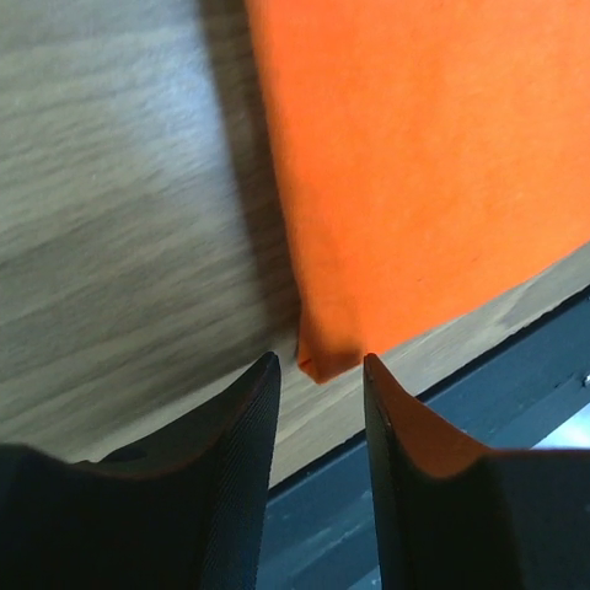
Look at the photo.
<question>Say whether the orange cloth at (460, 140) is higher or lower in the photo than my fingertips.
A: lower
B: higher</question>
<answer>B</answer>
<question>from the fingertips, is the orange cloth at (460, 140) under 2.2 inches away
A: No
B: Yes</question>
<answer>A</answer>
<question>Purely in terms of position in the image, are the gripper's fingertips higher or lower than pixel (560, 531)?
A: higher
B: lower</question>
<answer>A</answer>
